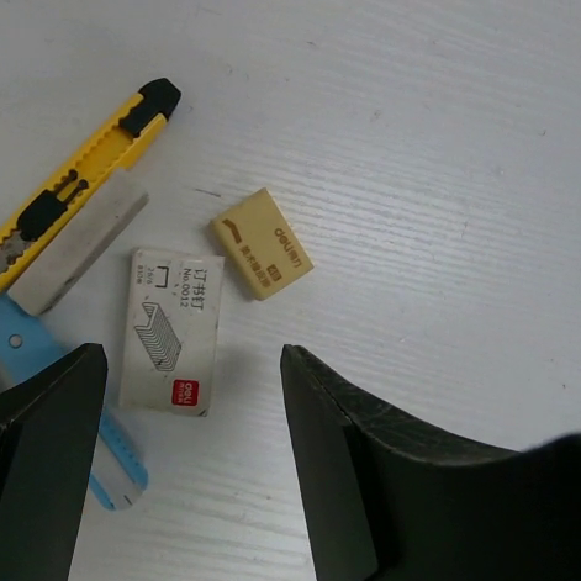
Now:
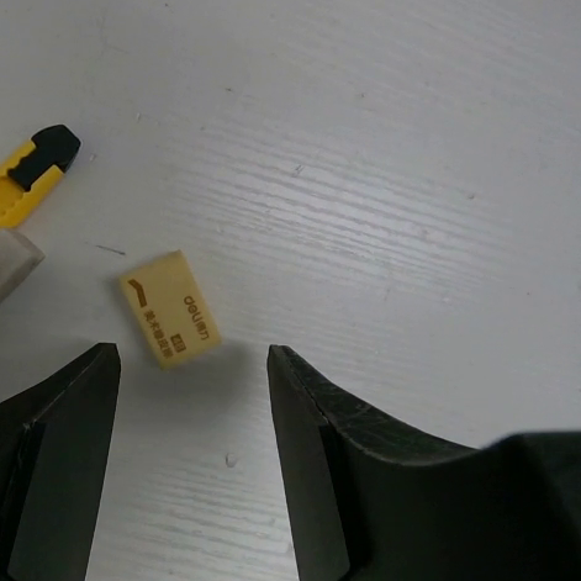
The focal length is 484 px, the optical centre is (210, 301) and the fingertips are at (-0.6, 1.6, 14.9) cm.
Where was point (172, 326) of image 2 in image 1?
[266, 257]
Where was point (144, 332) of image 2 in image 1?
[241, 266]
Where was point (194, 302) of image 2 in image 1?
[284, 233]
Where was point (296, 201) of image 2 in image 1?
[376, 144]
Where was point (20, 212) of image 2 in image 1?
[131, 157]
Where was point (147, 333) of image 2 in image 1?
[244, 267]
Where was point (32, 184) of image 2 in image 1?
[141, 131]
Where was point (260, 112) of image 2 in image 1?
[339, 63]
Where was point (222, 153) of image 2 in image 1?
[306, 101]
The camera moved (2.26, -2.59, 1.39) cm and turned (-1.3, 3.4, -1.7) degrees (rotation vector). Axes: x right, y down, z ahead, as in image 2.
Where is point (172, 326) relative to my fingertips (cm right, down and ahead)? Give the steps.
In image 1: (266, 257)
Lens distortion: small
Without the rotation = (266, 257) rotated by (1.3, -3.4, 1.7) degrees = (239, 247)
Shift in y = 247 - 326 = -79 px
Pixels from centre = 247 - 301 = -54 px
Depth = (focal length * move down - pixels from centre * move ahead) / shift = (484 * (-2.59) - (-54) * 1.39) / (-79) = (-1253.56 - (-75.06)) / (-79) = -1178.5 / (-79) = 14.9 cm
Right of the camera = (x - centre x) * depth / focal length = (172 - 210) * 14.9 / 484 = -1.2 cm
Down from the camera = (y - centre y) * depth / focal length = (326 - 301) * 14.9 / 484 = 0.8 cm
Offset = (right, down, depth) - fingertips = (-1.2, 0.8, 14.9) - (-0.6, 1.6, 14.9) = (-0.6, -0.8, 0.0) cm
Would the fingertips close on that exact spot? maybe
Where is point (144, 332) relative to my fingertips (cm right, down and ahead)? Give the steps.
In image 1: (241, 266)
Lens distortion: small
Without the rotation = (241, 266) rotated by (1.3, -3.4, 1.7) degrees = (213, 256)
Shift in y = 256 - 332 = -76 px
Pixels from centre = 256 - 301 = -45 px
Depth = (focal length * move down - pixels from centre * move ahead) / shift = (484 * (-2.59) - (-45) * 1.39) / (-76) = (-1253.56 - (-62.55)) / (-76) = -1191.01 / (-76) = 15.7 cm
Right of the camera = (x - centre x) * depth / focal length = (144 - 210) * 15.7 / 484 = -2.1 cm
Down from the camera = (y - centre y) * depth / focal length = (332 - 301) * 15.7 / 484 = 1.0 cm
Offset = (right, down, depth) - fingertips = (-2.1, 1.0, 15.7) - (-0.6, 1.6, 14.9) = (-1.5, -0.6, 0.8) cm
Would the fingertips close on that exact spot? maybe
